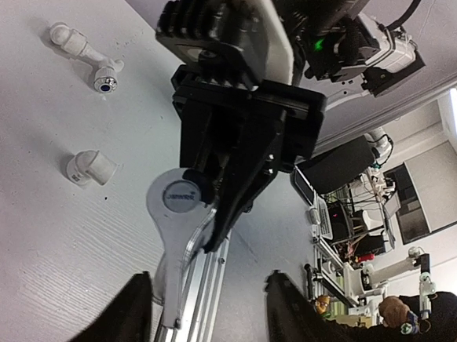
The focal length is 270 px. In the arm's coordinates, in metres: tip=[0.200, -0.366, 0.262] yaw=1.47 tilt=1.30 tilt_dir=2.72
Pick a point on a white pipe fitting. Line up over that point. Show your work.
White pipe fitting: at (71, 40)
Going straight down, the gripper lands at: (42, 295)
Offset right in the picture ≈ -0.109 m (measured parallel to the ground, though from here the point appears right of the landing spot)
Offset up in the picture ≈ 0.334 m
Picture right, in the arm's axes = (cos(yaw), sin(yaw)) = (cos(1.47), sin(1.47)) = (0.101, 0.995)
Picture up, in the arm's axes = (-sin(yaw), cos(yaw)) = (-0.995, 0.101)
Move = offset right × picture right + offset up × picture up = -0.109 × (0.101, 0.995) + 0.334 × (-0.995, 0.101) = (-0.343, -0.075) m
Goal = tip + move = (0.200, -0.366) + (-0.343, -0.075) = (-0.143, -0.441) m
Distance to move = √((-0.343)² + (-0.075)²) = 0.351 m
Lined up before moving (within 0.02 m)? 0.351 ≥ 0.02, so no
